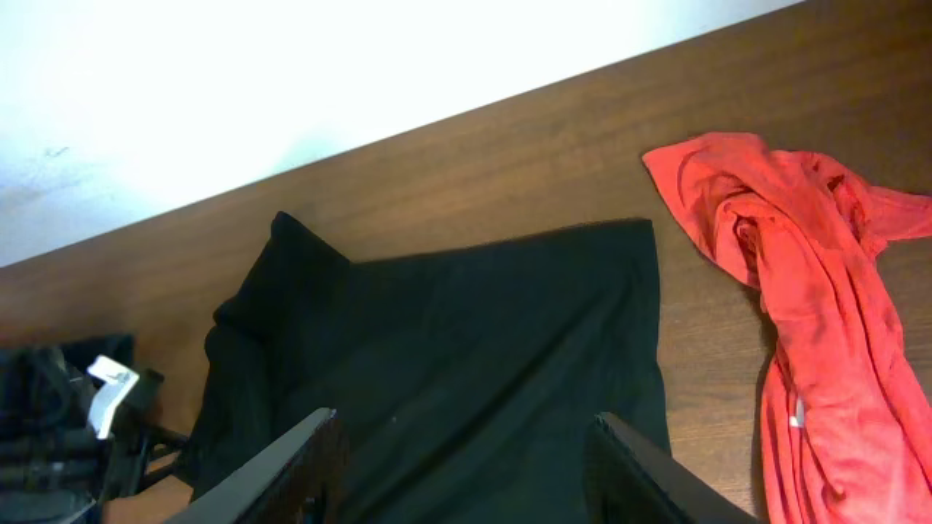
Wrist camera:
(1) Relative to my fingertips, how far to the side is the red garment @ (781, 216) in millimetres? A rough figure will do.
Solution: 288 millimetres to the right
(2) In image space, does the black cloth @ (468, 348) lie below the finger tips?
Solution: no
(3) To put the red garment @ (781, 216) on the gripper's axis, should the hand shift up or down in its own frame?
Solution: down
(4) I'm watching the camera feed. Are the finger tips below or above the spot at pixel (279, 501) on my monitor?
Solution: above
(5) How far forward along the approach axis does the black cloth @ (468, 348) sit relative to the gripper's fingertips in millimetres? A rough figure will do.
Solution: 365 millimetres
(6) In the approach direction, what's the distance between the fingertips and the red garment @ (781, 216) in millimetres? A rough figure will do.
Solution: 336 millimetres
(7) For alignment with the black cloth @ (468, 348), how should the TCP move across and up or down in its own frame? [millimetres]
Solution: 4 millimetres to the right / 234 millimetres down
